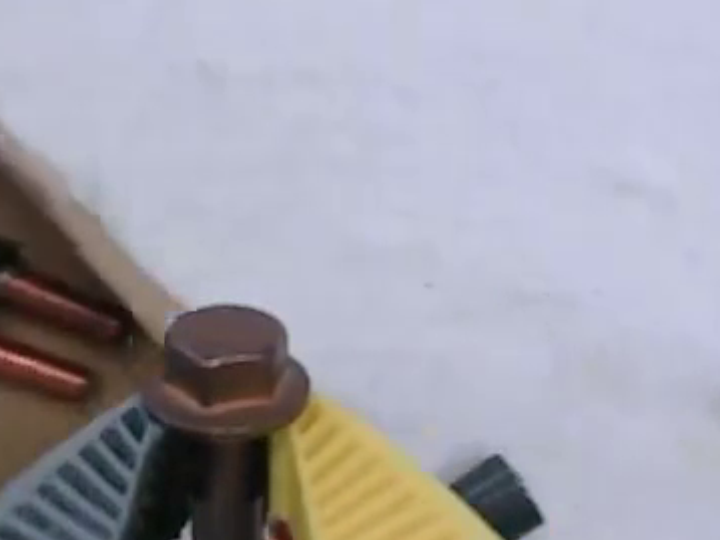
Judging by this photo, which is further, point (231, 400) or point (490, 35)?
point (490, 35)

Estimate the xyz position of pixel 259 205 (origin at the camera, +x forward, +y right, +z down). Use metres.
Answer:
(0.214, -0.024, -0.015)

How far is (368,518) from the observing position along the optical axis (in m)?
0.10

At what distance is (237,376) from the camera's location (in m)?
0.11

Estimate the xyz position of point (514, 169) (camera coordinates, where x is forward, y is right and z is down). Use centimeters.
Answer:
(21.4, 3.5, -2.3)

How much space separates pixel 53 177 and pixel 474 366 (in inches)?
4.36

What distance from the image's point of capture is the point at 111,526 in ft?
0.31

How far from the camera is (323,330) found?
8.49 inches

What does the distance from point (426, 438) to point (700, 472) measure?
62 mm

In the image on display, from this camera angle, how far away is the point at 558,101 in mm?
213

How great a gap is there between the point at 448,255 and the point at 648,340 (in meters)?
0.05

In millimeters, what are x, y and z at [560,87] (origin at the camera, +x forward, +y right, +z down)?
(212, 45, -42)

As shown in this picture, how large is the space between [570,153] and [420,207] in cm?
3.6

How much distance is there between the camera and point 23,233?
0.22 meters

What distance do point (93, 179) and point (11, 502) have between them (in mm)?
129

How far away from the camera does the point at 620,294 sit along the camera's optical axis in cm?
21.6

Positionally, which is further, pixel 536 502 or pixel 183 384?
pixel 536 502

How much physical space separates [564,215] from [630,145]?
21mm

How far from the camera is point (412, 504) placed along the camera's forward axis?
0.343 feet

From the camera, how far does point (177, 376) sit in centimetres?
11.3
